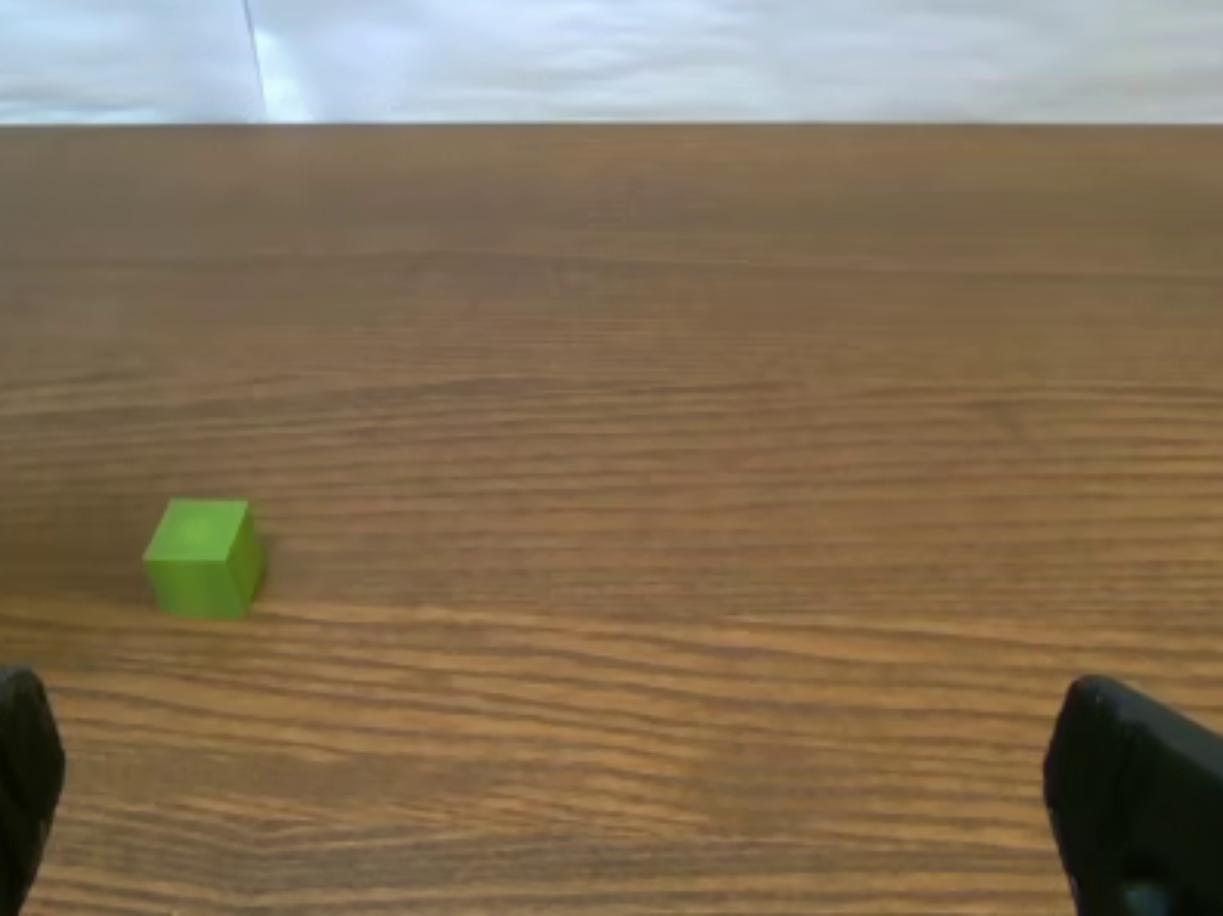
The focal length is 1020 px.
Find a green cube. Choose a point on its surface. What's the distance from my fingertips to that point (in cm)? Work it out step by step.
Where the fingertips would meet: at (549, 730), depth ≈ 9.9 cm
Green cube: at (205, 561), depth ≈ 31.4 cm
Ahead = object depth - fingertip depth = 31.4 - 9.9 = 21.5 cm
Right of the fingertips ≈ -10.6 cm
Down from the fingertips ≈ 1.4 cm
Total distance = √(ahead² + right² + down²) = √(21.5² + (-10.6)² + 1.4²) = 24.0 cm
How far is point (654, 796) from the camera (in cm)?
27.0
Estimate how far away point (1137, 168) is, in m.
0.558
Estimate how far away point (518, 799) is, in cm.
27.0
